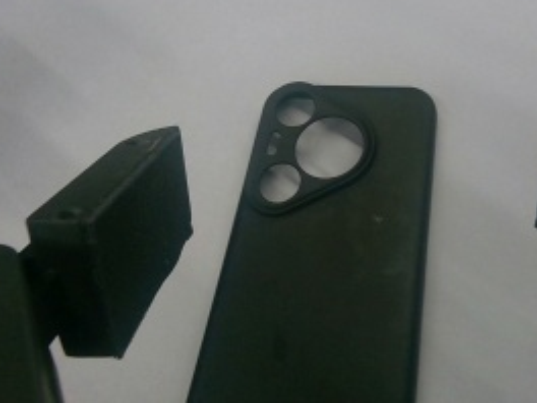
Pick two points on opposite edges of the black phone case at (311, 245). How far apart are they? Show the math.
True size ≈ 7.4 cm
Edge pixels: (231, 239), (423, 254)
Size in pixels = √((423 - 231)² + (254 - 239)²) = 193 px
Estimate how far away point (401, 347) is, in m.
0.14
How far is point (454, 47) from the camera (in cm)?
20.3
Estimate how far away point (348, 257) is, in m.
0.16
